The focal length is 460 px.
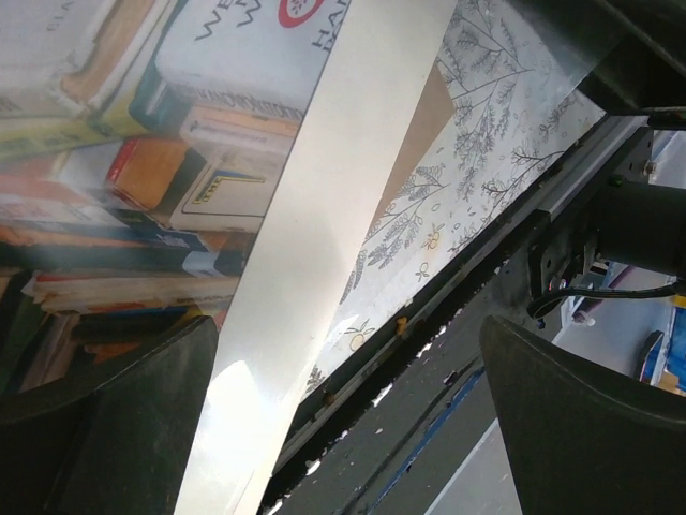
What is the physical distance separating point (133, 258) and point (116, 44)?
0.184 feet

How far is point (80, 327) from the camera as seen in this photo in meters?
0.128

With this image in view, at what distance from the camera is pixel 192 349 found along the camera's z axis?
129 millimetres

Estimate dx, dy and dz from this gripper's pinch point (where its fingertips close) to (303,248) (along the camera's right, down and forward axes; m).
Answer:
(-0.017, -0.024, 0.026)

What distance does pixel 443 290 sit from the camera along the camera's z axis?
0.259 m

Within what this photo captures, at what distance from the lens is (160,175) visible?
0.132m

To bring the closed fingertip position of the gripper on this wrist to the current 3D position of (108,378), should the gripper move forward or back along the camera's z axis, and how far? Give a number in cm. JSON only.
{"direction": "back", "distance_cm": 5.8}

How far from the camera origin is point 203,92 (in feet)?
0.439

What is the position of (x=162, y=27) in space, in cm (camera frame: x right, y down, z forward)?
(-4.7, -6.1, 12.2)

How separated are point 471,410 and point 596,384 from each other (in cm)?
23.4

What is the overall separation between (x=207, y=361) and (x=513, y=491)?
0.376m

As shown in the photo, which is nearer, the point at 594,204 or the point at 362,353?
the point at 362,353

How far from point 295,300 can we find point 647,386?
121 millimetres

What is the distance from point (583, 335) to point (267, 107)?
0.389 meters

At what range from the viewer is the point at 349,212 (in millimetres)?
186

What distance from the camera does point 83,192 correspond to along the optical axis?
120mm

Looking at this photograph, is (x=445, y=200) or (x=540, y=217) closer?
(x=445, y=200)

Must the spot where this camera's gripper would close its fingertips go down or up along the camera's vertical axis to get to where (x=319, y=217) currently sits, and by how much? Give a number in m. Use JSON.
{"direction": "up", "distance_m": 0.036}

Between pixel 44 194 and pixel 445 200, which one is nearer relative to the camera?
pixel 44 194

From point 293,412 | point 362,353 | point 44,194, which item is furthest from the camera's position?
point 362,353

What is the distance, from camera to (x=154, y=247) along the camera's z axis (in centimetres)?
13.6

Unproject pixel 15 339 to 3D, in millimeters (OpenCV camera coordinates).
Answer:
(-83, 21, 118)

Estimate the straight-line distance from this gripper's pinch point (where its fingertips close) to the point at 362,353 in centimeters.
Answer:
7.8

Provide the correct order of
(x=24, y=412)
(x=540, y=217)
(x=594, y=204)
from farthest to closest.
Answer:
1. (x=594, y=204)
2. (x=540, y=217)
3. (x=24, y=412)

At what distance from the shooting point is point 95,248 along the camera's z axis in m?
0.125

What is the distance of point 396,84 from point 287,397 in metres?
0.135

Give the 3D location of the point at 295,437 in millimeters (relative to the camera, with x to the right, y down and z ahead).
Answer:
(-21, 80, 203)
